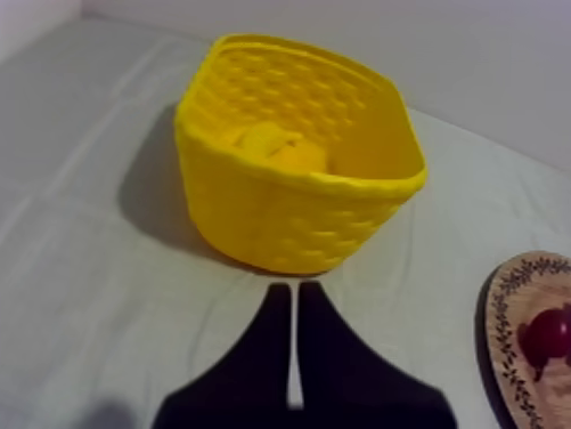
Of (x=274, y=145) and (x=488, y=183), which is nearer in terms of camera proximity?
(x=274, y=145)

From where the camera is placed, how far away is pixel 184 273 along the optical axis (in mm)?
344

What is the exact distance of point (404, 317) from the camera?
1.215 feet

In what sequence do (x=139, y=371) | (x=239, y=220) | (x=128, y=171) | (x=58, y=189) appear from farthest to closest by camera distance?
(x=128, y=171) > (x=58, y=189) > (x=239, y=220) > (x=139, y=371)

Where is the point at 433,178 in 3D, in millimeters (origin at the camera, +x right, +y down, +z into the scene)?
(195, -47, 558)

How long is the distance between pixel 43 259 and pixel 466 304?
1.262ft

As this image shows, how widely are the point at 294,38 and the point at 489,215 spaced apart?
1.258 ft

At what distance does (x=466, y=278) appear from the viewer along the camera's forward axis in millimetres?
429

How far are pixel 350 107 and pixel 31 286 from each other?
14.26 inches

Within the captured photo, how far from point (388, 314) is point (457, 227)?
183 millimetres

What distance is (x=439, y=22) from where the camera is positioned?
0.586 m

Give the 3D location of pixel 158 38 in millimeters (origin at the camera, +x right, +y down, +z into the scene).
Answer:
(-203, -283, 647)

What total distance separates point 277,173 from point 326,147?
0.767ft

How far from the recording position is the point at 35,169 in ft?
1.253

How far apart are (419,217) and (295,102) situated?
191mm

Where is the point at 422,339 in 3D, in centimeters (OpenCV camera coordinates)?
(11.8, 10.7, 35.6)

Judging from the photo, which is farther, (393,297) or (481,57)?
(481,57)

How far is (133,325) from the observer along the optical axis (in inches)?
11.67

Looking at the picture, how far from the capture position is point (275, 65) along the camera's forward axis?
1.476ft

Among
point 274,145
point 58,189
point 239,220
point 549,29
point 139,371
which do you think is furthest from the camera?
point 549,29

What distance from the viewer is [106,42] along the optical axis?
59.8 cm

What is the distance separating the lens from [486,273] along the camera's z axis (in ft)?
1.452

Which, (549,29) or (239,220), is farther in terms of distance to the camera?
(549,29)
